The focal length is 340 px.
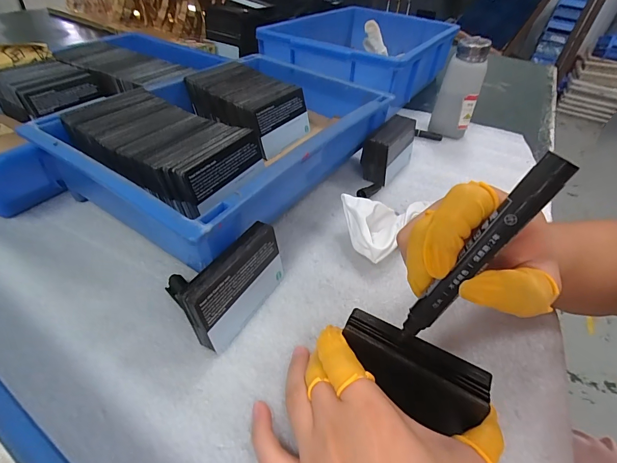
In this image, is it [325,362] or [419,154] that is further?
[419,154]

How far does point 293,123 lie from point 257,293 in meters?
0.21

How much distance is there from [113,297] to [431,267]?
0.23m

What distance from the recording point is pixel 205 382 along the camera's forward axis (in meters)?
0.22

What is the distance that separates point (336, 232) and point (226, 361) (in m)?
0.16

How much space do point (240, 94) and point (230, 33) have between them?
0.32 meters

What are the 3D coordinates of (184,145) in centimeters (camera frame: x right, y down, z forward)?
(-10.1, -7.0, 27.7)

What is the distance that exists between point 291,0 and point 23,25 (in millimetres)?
775

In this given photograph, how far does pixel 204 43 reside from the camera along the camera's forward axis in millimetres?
602

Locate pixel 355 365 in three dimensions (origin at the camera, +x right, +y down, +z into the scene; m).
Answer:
(0.026, 0.072, 0.183)

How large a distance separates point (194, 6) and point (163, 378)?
2.592 ft

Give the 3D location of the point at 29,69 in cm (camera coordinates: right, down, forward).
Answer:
(-35.1, -20.4, 42.8)

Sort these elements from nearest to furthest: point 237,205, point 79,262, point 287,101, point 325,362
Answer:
point 325,362
point 237,205
point 79,262
point 287,101

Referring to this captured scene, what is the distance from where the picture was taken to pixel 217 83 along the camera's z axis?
14.70 inches

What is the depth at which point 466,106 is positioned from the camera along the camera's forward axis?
1.528 feet

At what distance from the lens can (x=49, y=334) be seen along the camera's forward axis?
0.24 meters

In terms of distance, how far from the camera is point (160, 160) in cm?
25.9

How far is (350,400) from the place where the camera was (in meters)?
0.17

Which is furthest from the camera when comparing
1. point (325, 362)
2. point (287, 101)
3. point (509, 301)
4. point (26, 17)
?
point (26, 17)

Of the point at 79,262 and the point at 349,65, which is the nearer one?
the point at 79,262

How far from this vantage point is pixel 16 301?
0.25 meters

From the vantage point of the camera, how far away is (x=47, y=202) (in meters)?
0.33
